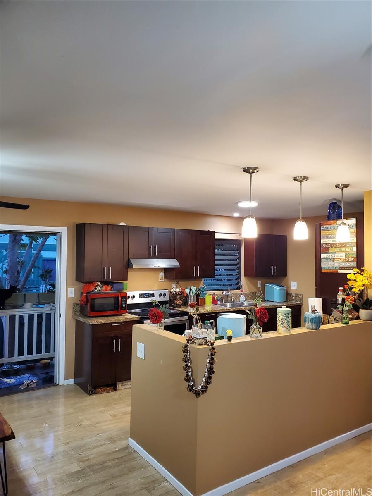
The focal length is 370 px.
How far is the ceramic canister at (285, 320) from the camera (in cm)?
313.4
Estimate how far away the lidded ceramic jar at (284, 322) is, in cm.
313.4
